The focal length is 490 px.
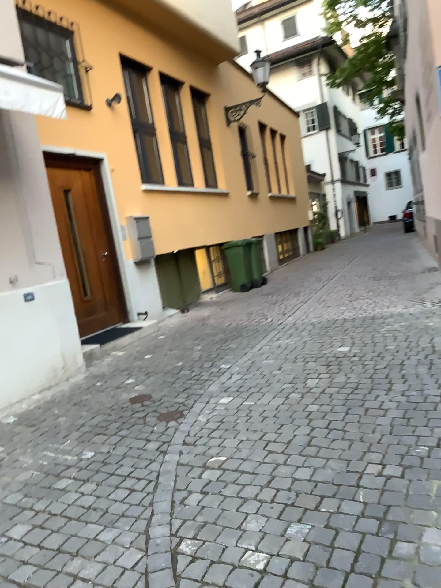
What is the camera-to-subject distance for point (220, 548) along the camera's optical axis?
6.88 ft

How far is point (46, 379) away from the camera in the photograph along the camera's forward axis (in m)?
4.72

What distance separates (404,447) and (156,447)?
1.50m

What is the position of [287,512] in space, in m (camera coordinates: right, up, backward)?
(0.31, -1.03, -2.26)

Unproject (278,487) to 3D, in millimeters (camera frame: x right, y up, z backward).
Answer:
(293, -998, -2469)

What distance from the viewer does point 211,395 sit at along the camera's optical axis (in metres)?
3.97

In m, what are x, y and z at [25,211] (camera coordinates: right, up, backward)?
(-1.85, 0.72, -4.69)

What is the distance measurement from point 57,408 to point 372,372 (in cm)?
256

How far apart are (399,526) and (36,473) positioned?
2.11 meters

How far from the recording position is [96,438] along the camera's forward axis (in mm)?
3410

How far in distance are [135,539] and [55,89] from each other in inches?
139

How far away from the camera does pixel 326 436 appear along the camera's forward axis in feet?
9.53

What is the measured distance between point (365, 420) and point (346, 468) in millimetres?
563

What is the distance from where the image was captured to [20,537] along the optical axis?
2.39 metres

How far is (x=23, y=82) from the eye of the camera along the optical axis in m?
3.90

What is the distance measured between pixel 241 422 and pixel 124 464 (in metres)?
0.81

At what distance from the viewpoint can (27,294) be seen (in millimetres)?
4641

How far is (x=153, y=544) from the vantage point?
2207 mm
